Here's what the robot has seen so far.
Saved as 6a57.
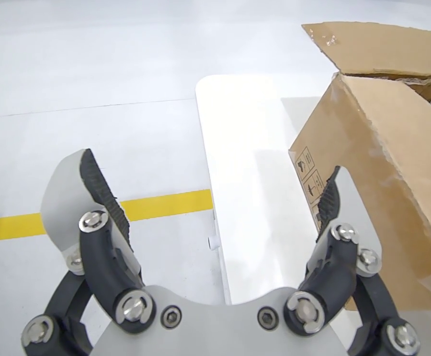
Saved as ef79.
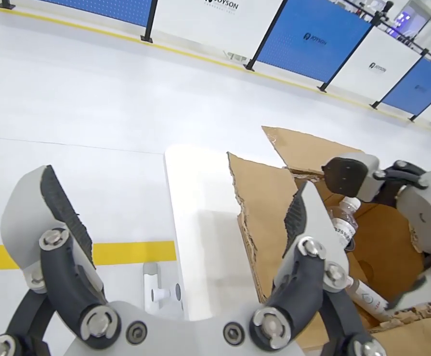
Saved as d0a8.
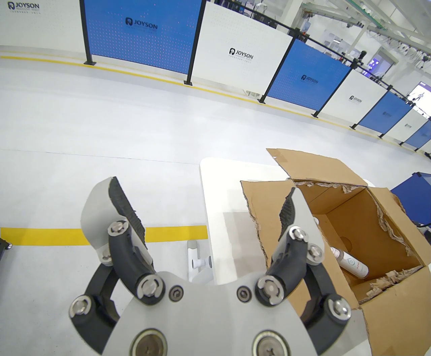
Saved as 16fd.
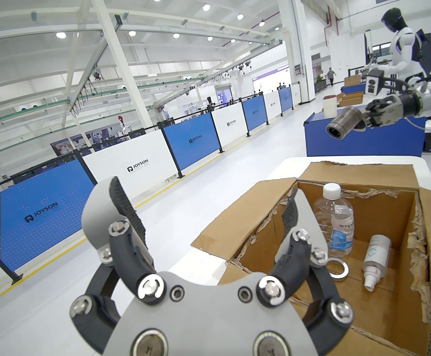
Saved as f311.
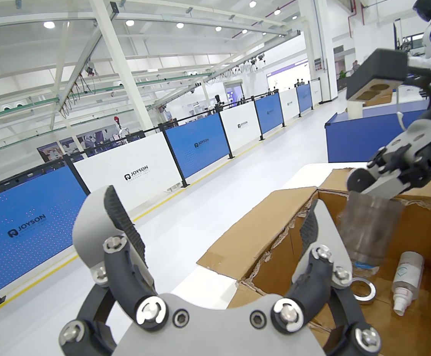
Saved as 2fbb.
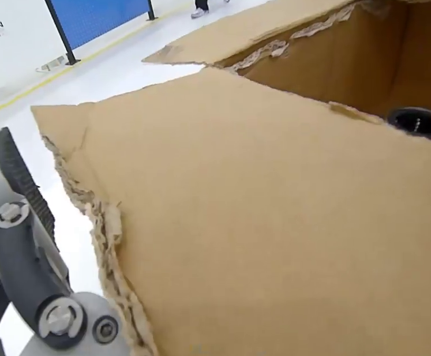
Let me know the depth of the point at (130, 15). 292 centimeters
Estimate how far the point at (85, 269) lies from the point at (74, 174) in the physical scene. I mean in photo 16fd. 134 centimeters
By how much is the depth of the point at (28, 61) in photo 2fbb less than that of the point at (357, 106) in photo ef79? 170 centimeters
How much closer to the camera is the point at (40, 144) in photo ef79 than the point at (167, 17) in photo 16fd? 266 centimeters
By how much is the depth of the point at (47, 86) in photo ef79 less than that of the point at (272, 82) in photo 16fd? 713 centimeters
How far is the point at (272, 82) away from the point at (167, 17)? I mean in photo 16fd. 662 centimeters
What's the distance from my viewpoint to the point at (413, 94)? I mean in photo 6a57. 25 centimeters
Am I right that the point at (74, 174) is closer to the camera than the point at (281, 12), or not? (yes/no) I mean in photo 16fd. Yes
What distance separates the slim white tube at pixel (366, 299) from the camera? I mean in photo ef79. 47 centimeters
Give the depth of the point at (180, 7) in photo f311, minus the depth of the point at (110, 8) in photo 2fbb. 158 centimeters
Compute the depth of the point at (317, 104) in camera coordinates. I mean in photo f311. 883 centimeters
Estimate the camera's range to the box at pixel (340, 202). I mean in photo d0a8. 48 centimeters
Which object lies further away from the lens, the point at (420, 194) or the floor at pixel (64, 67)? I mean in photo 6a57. The floor at pixel (64, 67)
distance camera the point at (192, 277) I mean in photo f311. 49 centimeters
